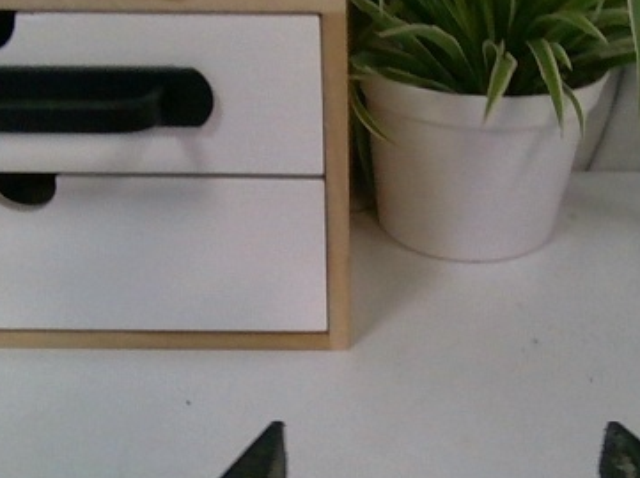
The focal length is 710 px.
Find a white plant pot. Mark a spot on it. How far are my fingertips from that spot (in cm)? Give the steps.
Where the fingertips would meet: pixel (428, 439), depth ~ 10.0 cm
White plant pot: pixel (468, 185), depth ~ 47.9 cm
Ahead = object depth - fingertip depth = 47.9 - 10.0 = 37.9 cm
Right of the fingertips ~ 5.7 cm
Down from the fingertips ~ -8.8 cm
Total distance = sqrt(ahead**2 + right**2 + down**2) = sqrt(37.9**2 + 5.7**2 + (-8.8)**2) = 39.3 cm
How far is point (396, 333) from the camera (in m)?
0.46
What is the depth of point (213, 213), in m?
0.38
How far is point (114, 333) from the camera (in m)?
0.43
